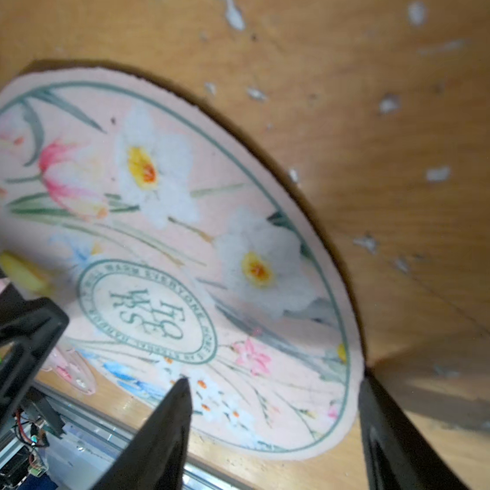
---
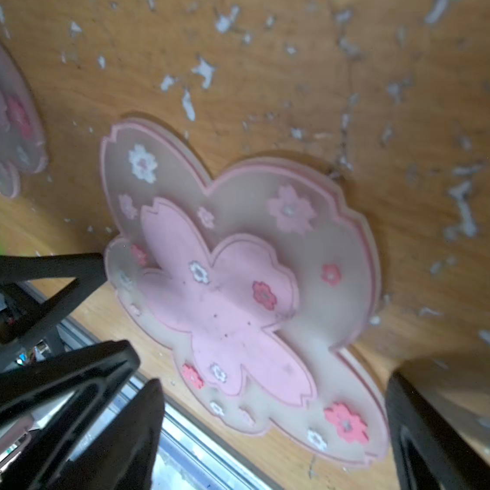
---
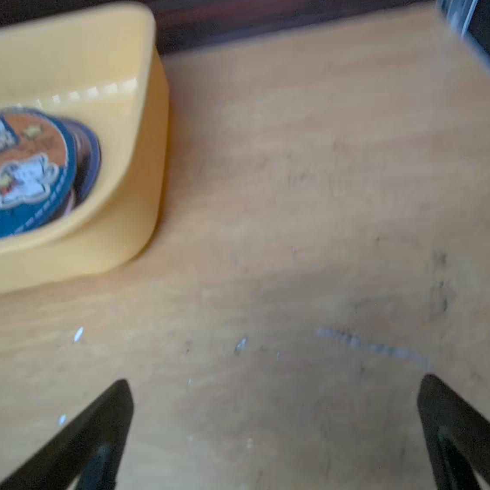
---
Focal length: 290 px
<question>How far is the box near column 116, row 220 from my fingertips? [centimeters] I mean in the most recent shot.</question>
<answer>12.8 centimeters in a straight line.</answer>
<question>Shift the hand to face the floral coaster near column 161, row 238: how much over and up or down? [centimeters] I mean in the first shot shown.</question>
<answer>Go 3.7 centimeters left and 3.9 centimeters up.</answer>
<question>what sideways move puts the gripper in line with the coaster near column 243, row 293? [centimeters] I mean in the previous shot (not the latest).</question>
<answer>Close to 0.9 centimeters left.</answer>
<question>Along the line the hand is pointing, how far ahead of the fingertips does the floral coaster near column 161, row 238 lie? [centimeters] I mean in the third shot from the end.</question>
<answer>Estimated 2.7 centimeters.</answer>
